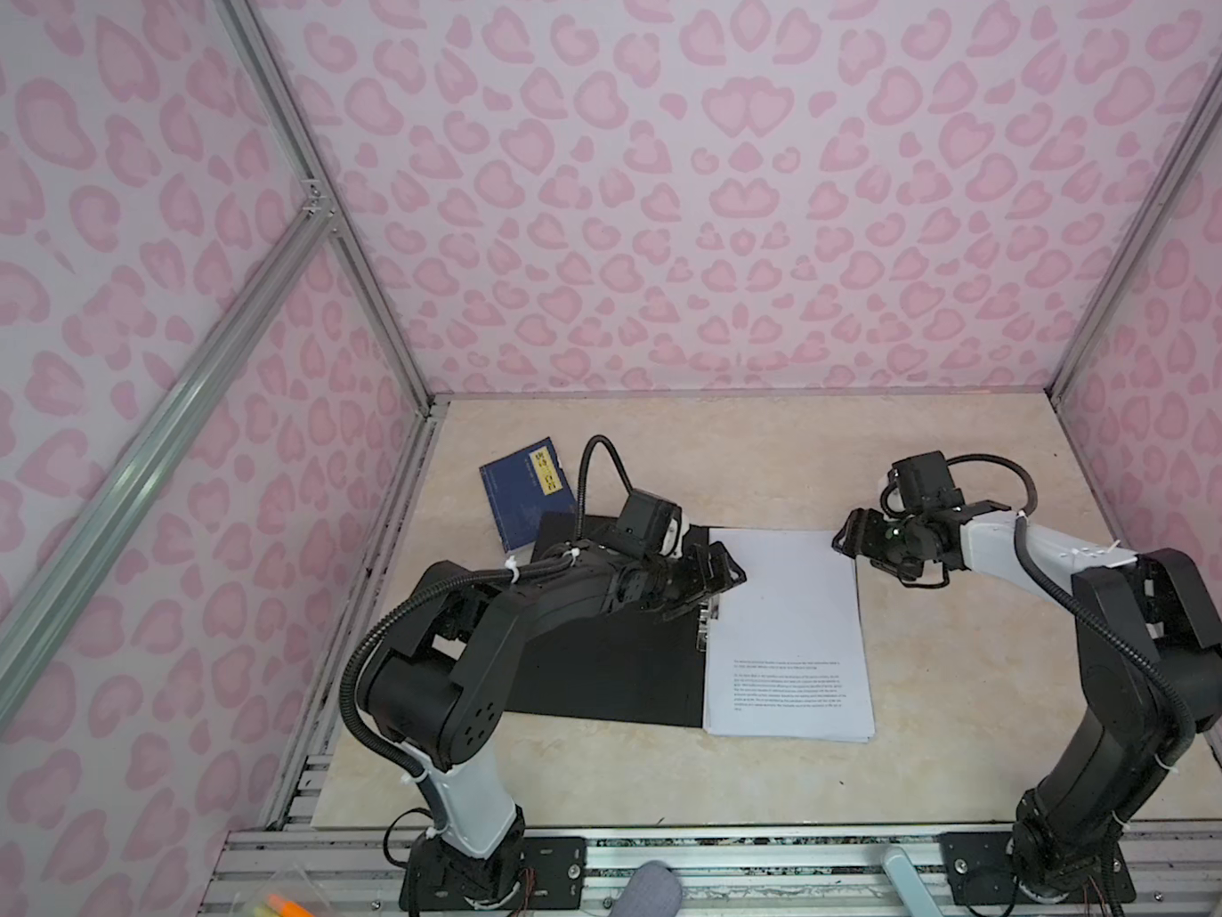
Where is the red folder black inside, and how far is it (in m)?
(657, 672), 0.892 m
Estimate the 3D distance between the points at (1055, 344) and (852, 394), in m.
0.37
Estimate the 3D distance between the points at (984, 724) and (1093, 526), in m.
0.40
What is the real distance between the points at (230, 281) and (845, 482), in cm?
89.8
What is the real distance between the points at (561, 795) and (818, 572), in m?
0.46
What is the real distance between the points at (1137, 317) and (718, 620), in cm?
80.8
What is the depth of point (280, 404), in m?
0.88
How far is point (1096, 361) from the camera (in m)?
1.17
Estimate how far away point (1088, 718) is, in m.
0.56
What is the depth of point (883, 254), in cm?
105.1
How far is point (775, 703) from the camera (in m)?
0.87
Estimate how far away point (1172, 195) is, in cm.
93.8
